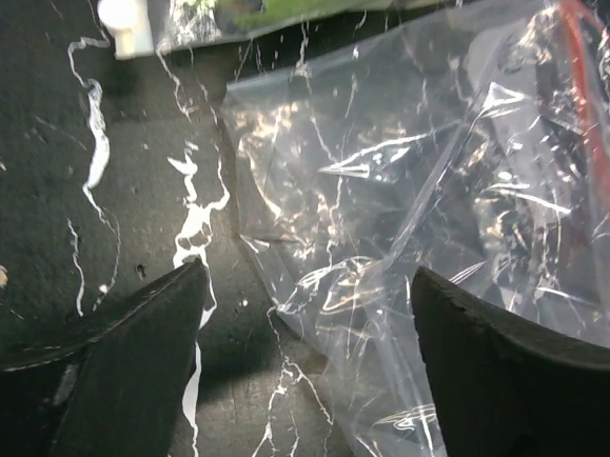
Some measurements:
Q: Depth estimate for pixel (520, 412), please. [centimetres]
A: It's 7.3cm away.
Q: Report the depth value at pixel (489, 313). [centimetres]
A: I'd estimate 9.8cm.
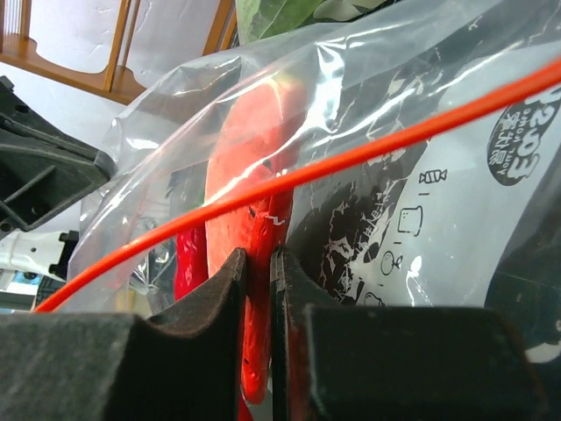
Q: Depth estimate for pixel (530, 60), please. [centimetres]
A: It's 9.8cm away.
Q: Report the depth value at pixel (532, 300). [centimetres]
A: I'd estimate 8.2cm.
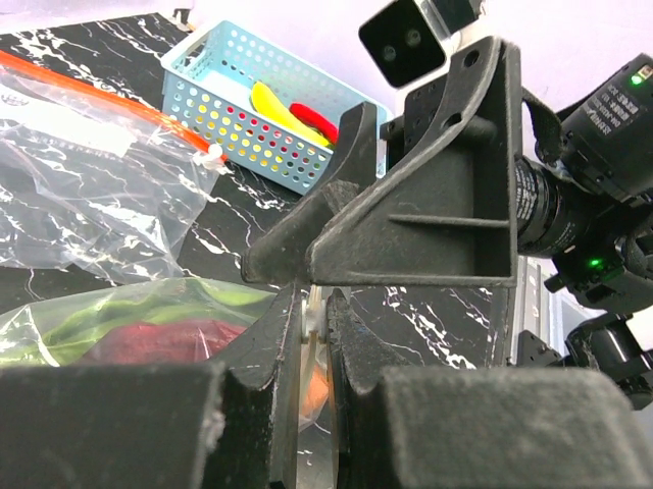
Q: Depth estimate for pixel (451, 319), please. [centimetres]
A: It's 51.1cm away.
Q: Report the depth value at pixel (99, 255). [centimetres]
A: I'd estimate 34.7cm.
